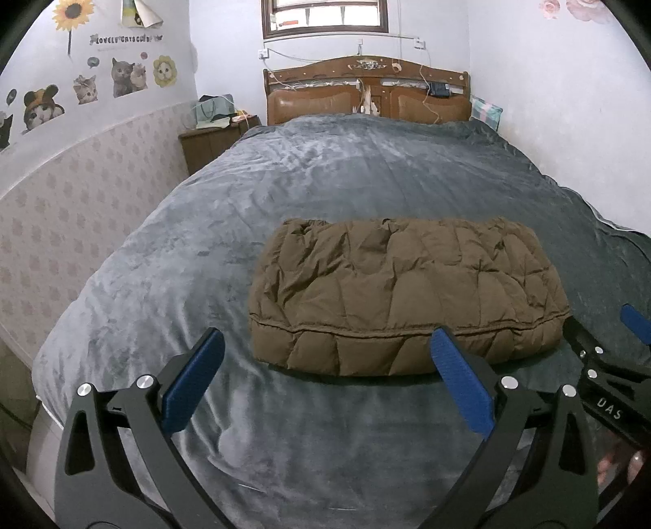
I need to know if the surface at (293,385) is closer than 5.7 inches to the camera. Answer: no
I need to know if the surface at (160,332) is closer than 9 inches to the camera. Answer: no
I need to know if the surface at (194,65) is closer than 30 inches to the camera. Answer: no
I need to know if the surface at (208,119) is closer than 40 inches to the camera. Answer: no
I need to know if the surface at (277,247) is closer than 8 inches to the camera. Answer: no
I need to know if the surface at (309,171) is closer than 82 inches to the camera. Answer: yes
